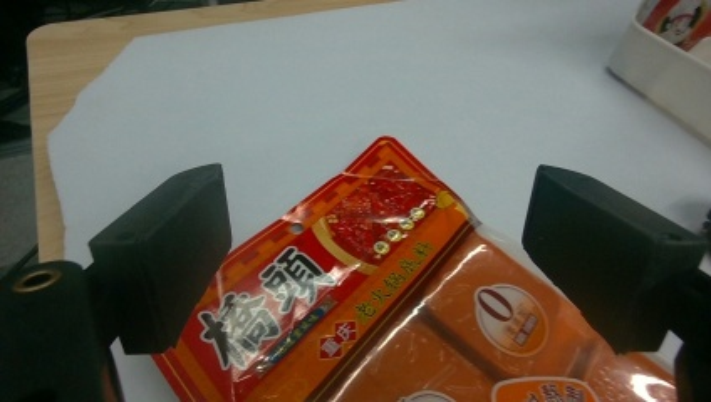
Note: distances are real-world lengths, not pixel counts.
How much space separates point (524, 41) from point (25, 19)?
160.4 centimetres

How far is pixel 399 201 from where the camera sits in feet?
0.741

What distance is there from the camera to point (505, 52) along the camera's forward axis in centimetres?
37.5

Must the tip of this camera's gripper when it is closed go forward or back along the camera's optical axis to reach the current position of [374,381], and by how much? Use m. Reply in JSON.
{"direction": "forward", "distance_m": 0.046}

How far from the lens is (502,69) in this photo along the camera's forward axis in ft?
1.162

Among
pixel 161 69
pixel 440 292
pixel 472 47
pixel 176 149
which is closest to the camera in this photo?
pixel 440 292

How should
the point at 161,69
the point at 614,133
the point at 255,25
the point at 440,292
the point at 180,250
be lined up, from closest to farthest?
the point at 180,250, the point at 440,292, the point at 161,69, the point at 614,133, the point at 255,25

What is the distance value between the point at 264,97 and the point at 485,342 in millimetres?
227

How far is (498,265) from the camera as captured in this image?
196 mm

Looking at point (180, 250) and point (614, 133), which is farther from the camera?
point (614, 133)

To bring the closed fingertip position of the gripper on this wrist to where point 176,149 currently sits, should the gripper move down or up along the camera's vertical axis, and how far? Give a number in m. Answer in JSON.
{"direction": "up", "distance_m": 0.029}

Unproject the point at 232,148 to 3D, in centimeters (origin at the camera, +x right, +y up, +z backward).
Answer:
(-8.3, 3.6, -24.7)

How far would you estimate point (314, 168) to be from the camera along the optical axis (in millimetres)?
246

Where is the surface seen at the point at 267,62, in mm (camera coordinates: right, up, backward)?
(-75, 119, -311)

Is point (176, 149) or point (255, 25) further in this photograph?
point (255, 25)

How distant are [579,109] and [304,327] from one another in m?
0.311

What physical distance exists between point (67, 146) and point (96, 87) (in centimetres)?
6.1

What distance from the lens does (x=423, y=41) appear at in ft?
1.207

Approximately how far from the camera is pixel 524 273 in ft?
0.638

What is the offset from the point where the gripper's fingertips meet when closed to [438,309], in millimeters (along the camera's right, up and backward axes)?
(36, -57, -69)

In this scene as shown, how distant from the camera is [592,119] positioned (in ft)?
1.055

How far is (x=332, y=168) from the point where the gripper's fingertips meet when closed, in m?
0.143

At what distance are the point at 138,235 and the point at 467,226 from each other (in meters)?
0.181

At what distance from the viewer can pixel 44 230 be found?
0.202m

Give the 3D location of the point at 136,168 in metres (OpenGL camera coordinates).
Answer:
(-0.136, 0.021, -0.226)

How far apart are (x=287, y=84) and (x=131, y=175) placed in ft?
0.447

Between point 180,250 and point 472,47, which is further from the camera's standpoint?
point 472,47
